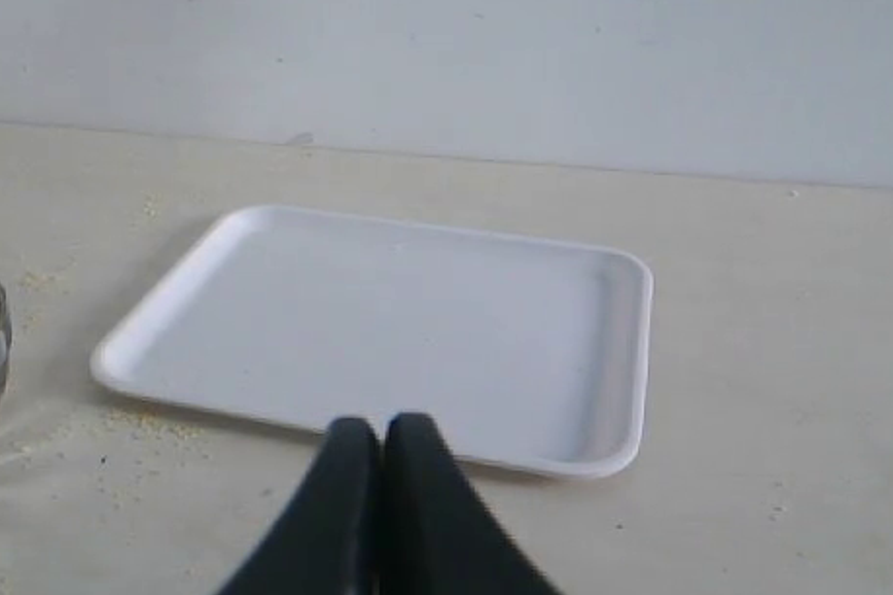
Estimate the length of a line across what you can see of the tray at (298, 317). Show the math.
Physical size ≈ 26.6 cm
Edge pixels: (141, 303), (646, 370)
Size in pixels = √((646 − 141)² + (370 − 303)²) = 509 px
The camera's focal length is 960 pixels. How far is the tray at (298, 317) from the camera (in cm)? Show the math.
Distance from the camera = focal length × physical size / size in pixels = 960 × 26.6 / 509 = 50.2 cm
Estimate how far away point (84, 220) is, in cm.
62.7
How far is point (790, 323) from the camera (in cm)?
51.6
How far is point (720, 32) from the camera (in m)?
0.619
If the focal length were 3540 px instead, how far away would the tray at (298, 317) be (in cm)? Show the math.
Distance from the camera = focal length × physical size / size in pixels = 3540 × 26.6 / 509 = 185.0 cm
